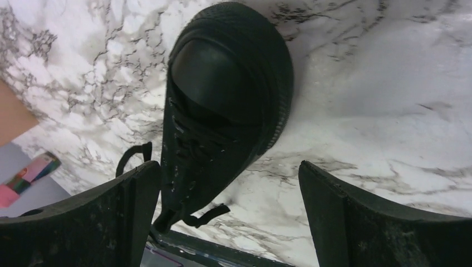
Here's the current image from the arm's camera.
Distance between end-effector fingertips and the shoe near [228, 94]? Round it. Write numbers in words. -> five centimetres
